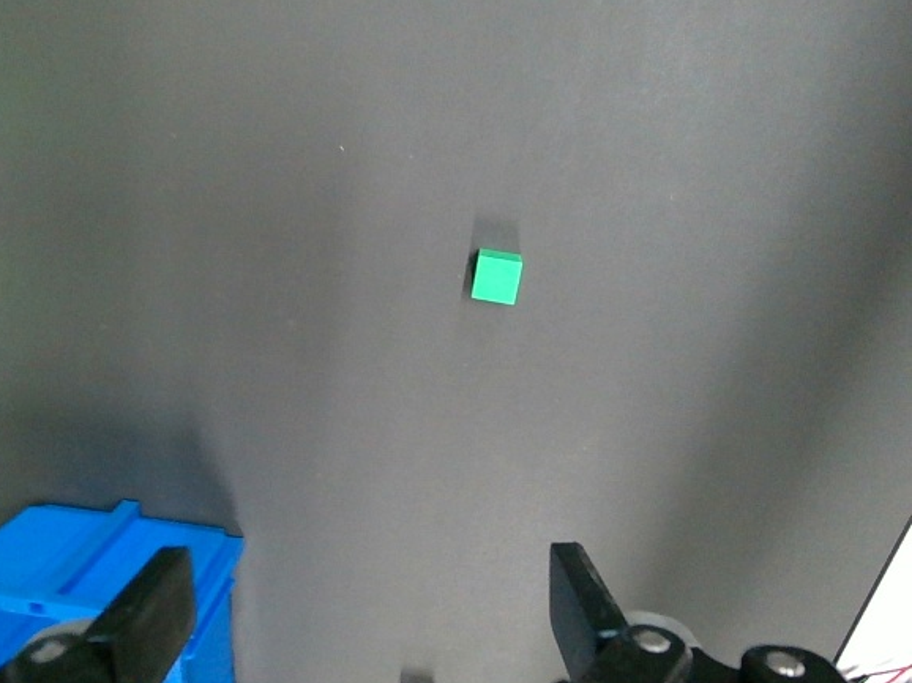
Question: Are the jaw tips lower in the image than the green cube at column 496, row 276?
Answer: Yes.

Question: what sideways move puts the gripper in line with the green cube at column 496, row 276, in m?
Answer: 0.076 metres to the right to line up with the green cube at column 496, row 276.

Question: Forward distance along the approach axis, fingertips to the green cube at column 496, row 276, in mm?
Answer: About 328 millimetres, forward only.

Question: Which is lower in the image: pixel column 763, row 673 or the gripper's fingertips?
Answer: Pixel column 763, row 673 is lower in the image.

